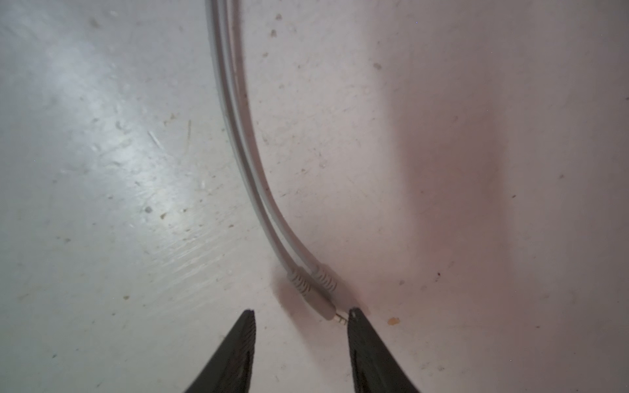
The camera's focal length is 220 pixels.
camera range to the point at x=224, y=301 - 11.4 cm.
farther of the point at x=215, y=317 and the point at x=130, y=54 - The point at x=215, y=317.
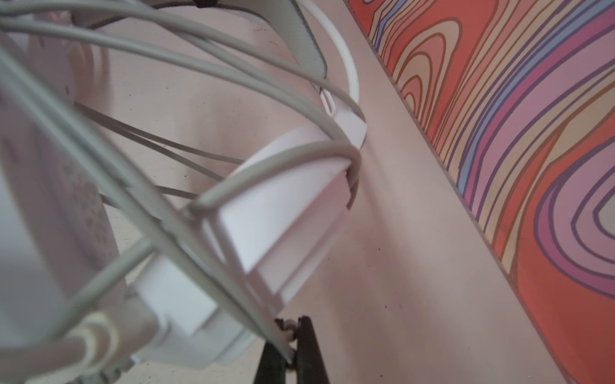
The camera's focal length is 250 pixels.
camera range to the point at x=542, y=89 - 31.8 cm.
farther of the point at x=506, y=184 and the point at x=324, y=314 - The point at x=506, y=184.
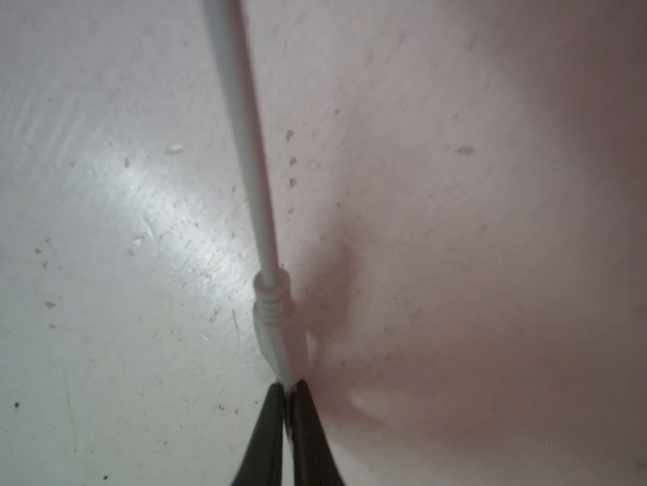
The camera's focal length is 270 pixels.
camera range to the point at x=379, y=142 - 7.1 cm.
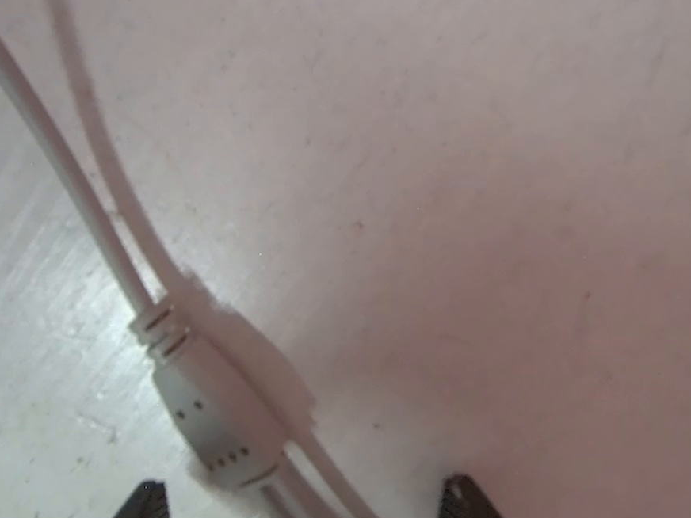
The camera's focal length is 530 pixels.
camera range to the point at x=602, y=504 - 10.0 cm.
